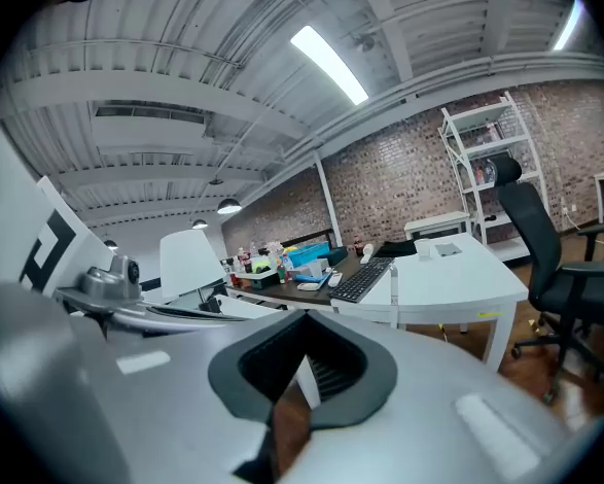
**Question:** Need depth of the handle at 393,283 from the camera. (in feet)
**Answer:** 1.3

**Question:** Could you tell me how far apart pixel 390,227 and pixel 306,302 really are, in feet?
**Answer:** 7.3

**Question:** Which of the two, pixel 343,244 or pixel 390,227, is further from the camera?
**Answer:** pixel 343,244

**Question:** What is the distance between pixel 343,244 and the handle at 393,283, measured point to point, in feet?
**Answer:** 8.4

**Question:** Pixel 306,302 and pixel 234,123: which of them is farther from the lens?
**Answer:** pixel 234,123

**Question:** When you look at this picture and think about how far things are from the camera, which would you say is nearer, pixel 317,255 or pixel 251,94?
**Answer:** pixel 317,255

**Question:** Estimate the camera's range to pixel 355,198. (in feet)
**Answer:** 8.4

